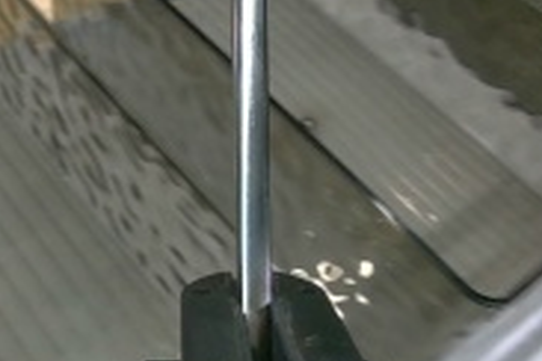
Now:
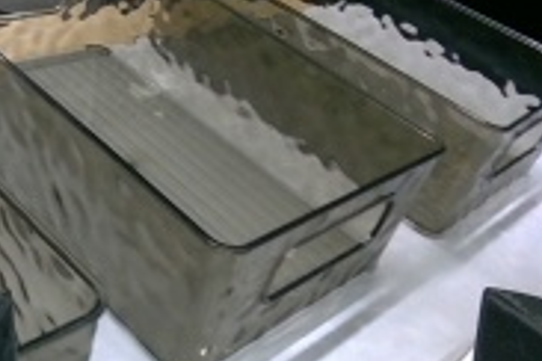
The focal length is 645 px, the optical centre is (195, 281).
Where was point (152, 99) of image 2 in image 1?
[320, 27]
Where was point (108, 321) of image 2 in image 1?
hidden
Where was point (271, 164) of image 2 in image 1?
[461, 113]
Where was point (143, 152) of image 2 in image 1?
[319, 102]
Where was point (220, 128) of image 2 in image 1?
[401, 66]
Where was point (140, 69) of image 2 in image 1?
out of view
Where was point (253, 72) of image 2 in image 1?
[454, 7]
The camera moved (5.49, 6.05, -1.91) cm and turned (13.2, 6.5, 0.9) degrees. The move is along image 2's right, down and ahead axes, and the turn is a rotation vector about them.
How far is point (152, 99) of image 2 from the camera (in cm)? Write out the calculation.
Match in image 1: (320, 27)
Lens distortion: small
With the camera's turn undone = (320, 27) rotated by (-13.2, -6.5, -0.9) degrees = (237, 188)
Disparity in y = 188 - 99 = 89 px
Pixels from centre = 188 - 281 = -93 px
Depth = (focal length * move down - pixels from centre * move ahead) / disparity = (645 * 6.05 - (-93) * (-1.91)) / 89 = (3902.25 - 177.63) / 89 = 3724.62 / 89 = 41.8 cm
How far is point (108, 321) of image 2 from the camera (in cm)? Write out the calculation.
Match in image 1: hidden, so can't triangulate
Depth by eye: about 28.0 cm
